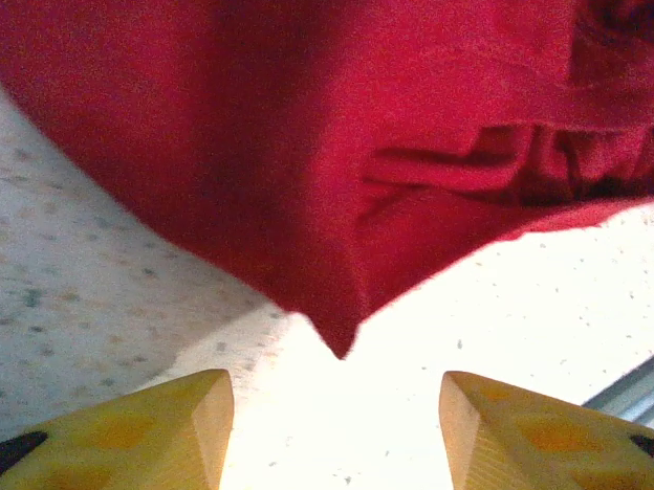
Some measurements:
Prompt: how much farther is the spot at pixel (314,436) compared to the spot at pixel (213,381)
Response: The gap is 4.3cm.

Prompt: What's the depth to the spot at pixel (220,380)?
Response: Looks like 8.6cm.

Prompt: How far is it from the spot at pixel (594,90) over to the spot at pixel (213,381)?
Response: They're about 15.9cm apart.

